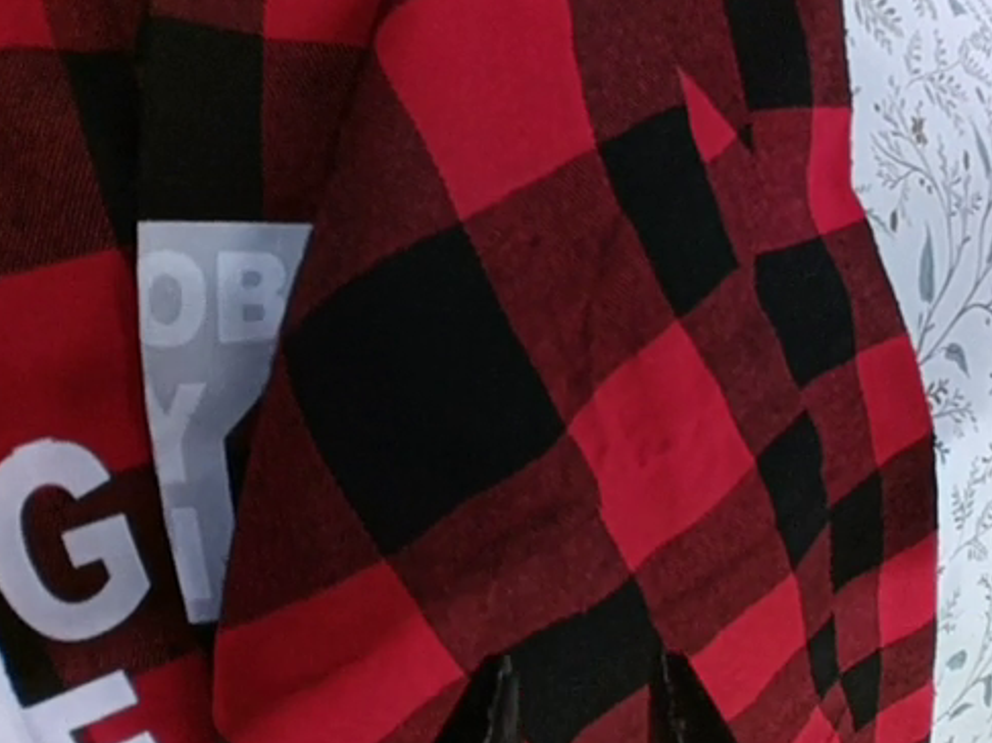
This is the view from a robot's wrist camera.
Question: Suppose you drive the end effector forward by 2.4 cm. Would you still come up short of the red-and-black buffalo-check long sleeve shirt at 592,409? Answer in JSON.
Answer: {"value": true}

